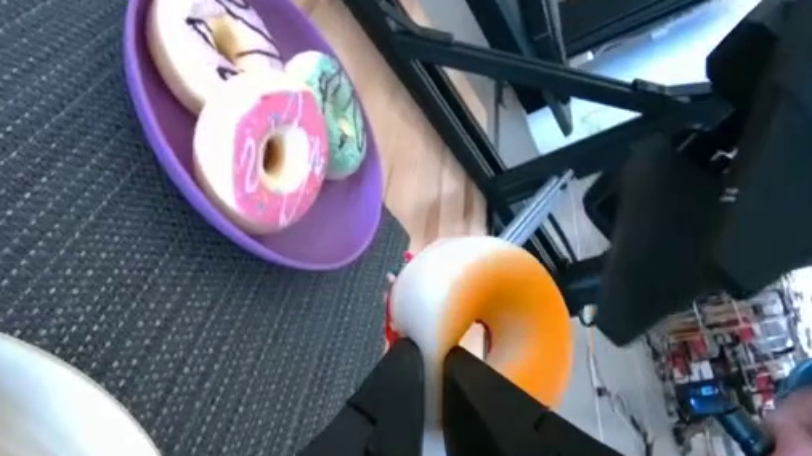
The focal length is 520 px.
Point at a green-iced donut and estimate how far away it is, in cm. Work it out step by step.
Location: (312, 66)
Opposite edges: (309, 52), (354, 170)
Size in pixels = √((354 − 309)² + (170 − 52)²) = 126 px
True size ≈ 7.8 cm
Distance from the camera = focal length × true size ÷ size in pixels = 520 × 7.8 ÷ 126 = 32.2 cm
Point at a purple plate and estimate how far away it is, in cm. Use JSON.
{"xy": [318, 244], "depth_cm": 32.5}
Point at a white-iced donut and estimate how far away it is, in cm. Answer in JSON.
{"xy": [209, 37], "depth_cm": 27.0}
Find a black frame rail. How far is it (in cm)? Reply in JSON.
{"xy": [422, 50], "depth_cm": 52.9}
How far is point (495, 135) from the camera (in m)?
0.701
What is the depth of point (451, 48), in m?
0.525
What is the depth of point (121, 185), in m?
0.254
